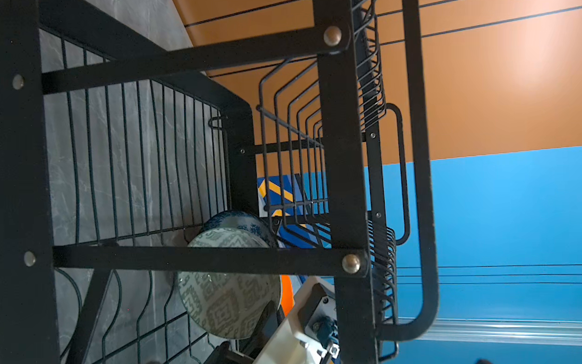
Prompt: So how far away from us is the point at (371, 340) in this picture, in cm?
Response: About 13.7 centimeters

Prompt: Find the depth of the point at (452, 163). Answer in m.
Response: About 0.540 meters

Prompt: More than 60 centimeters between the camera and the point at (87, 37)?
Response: No

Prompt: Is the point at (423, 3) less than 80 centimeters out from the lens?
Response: Yes

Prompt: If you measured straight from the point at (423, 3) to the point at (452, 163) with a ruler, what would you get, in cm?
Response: About 26.0 centimeters

